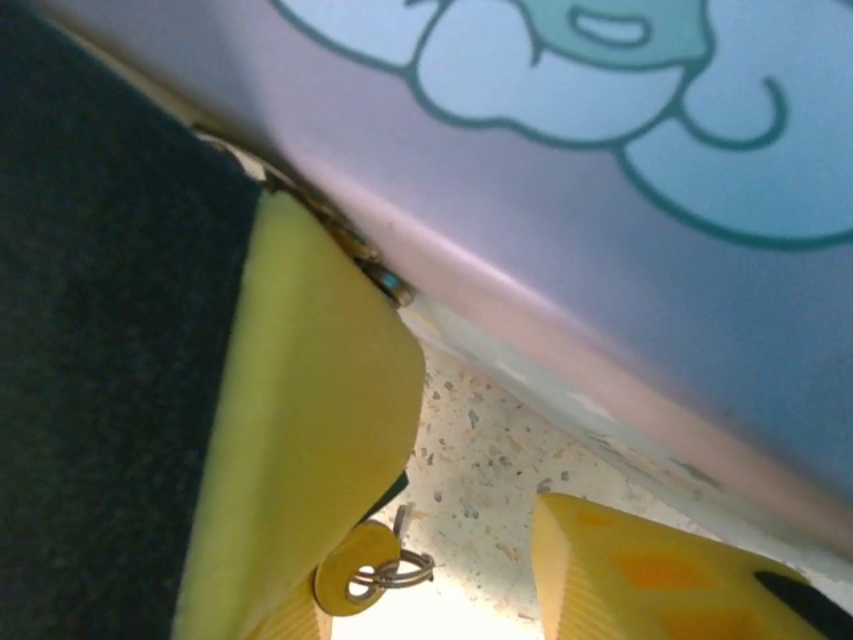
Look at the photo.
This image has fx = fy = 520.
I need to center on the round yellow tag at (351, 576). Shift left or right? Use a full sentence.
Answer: The lateral correction needed for the round yellow tag at (351, 576) is to the left.
